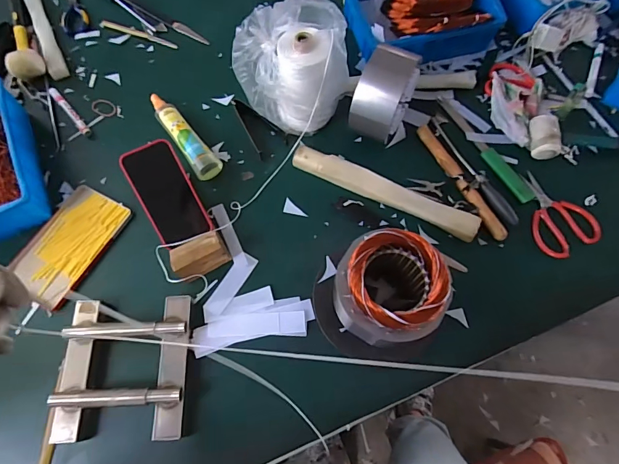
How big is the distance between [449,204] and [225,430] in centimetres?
49.9

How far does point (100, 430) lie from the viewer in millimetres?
549

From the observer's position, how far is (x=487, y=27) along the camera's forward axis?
716 mm

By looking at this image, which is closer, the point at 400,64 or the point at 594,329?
the point at 400,64

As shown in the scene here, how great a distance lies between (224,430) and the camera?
1.817 ft

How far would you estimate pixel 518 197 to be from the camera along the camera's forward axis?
25.85 inches

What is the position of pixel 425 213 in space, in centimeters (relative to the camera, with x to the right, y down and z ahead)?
(19.3, -3.1, 64.6)

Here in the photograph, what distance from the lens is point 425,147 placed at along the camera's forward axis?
27.90 inches

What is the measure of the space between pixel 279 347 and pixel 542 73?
720mm

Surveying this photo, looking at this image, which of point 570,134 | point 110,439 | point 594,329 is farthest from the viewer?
point 594,329

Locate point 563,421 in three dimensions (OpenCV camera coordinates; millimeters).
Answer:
(771, 575, 1184)

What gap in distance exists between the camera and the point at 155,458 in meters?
0.52

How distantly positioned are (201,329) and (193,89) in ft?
1.54

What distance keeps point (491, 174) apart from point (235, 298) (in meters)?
0.48

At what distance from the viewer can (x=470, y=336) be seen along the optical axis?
606 millimetres

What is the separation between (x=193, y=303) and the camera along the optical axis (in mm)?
619

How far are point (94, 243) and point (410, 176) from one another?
1.826 feet

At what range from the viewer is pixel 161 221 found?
0.78m

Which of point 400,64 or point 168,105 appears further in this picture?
point 168,105

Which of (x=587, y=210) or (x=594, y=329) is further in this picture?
(x=594, y=329)

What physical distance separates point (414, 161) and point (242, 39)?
1.188ft

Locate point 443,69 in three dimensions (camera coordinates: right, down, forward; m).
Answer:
(0.271, -0.328, 0.787)

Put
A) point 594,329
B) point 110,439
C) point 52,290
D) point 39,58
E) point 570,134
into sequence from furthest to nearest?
point 594,329 → point 39,58 → point 570,134 → point 52,290 → point 110,439
